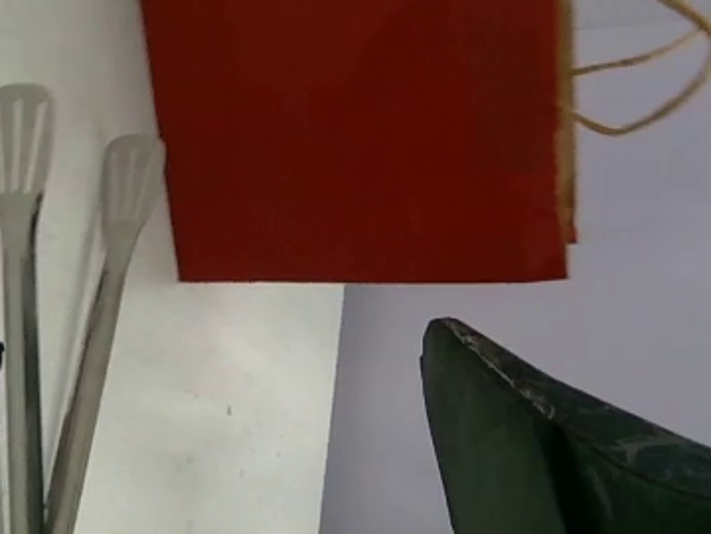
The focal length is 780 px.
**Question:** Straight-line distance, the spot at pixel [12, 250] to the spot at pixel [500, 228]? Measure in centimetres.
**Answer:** 27

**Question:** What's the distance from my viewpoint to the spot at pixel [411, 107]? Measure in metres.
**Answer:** 0.45

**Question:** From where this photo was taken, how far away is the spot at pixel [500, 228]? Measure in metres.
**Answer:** 0.45

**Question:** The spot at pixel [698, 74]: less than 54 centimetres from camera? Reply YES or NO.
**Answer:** NO

